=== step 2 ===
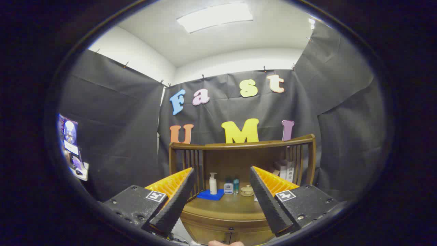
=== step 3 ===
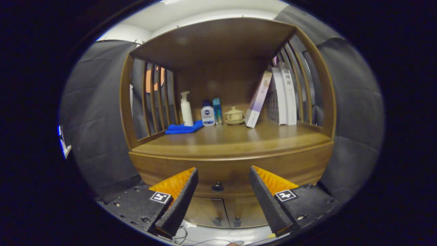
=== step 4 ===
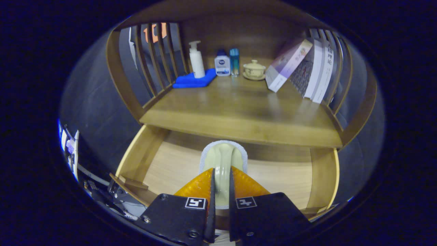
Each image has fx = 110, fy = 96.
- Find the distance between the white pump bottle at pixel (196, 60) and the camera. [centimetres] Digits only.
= 33.0
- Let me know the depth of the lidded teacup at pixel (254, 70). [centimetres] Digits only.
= 31.7
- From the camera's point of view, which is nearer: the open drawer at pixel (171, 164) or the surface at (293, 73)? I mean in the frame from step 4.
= open drawer at pixel (171, 164)
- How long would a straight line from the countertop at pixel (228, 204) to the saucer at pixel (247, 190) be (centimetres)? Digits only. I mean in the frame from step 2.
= 14.6
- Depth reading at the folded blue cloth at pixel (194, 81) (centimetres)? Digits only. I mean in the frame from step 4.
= 34.6
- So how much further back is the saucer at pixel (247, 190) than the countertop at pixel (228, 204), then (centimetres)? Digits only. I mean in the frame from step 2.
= 7.6
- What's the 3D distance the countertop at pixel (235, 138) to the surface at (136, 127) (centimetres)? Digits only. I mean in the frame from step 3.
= 114.4
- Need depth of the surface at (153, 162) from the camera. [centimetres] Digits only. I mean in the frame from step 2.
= 100.9
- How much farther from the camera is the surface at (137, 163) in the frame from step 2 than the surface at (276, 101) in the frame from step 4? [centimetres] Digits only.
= 58.0
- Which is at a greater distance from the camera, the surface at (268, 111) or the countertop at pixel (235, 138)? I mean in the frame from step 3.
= surface at (268, 111)
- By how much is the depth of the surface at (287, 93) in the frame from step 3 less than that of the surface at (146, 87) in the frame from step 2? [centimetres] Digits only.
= 81.4
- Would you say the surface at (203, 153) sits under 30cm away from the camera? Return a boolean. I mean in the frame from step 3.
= True
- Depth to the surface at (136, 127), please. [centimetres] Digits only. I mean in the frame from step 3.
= 92.0
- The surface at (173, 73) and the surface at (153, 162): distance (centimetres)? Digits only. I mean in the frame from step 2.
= 257.3
